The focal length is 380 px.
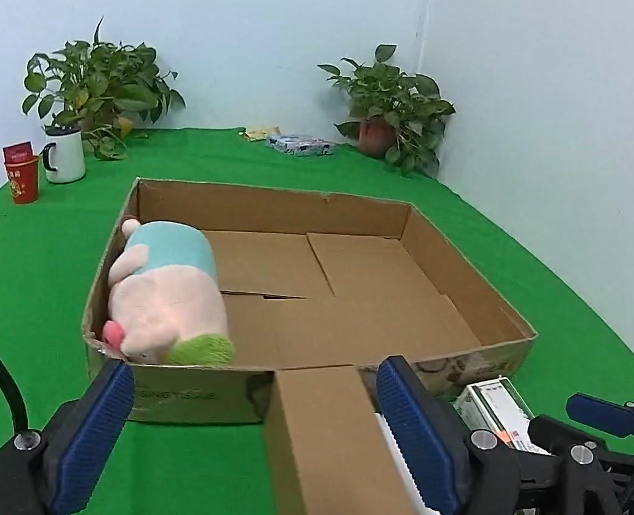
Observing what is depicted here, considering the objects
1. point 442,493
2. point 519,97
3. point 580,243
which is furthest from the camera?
point 519,97

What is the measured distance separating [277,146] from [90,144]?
0.532 m

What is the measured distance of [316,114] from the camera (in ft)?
4.262

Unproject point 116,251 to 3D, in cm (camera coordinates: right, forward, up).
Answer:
(-19.7, 34.0, 0.7)

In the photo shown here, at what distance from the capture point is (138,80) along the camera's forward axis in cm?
89.7

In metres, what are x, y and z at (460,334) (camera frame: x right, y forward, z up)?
(0.181, 0.444, -0.093)

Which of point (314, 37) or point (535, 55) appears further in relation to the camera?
point (314, 37)

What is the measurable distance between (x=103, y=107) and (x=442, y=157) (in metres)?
1.022

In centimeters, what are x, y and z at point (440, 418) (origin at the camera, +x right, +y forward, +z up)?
(3.2, 8.6, -3.9)

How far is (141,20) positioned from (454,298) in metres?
1.201

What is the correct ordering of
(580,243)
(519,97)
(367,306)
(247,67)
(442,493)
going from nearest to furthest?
(442,493) < (367,306) < (580,243) < (519,97) < (247,67)

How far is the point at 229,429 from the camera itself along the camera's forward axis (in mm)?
270

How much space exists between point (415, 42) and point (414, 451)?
4.848ft

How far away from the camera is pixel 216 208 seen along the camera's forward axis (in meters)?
0.551

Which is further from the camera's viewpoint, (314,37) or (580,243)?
(314,37)

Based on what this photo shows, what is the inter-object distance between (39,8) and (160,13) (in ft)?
1.460

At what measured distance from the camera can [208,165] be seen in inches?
33.06

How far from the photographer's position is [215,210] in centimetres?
55.1

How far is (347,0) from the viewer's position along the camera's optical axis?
3.633 feet

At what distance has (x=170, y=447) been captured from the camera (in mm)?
242

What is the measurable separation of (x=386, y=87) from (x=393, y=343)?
37.44 inches

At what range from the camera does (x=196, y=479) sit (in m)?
0.225

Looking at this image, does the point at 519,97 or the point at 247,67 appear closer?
the point at 519,97
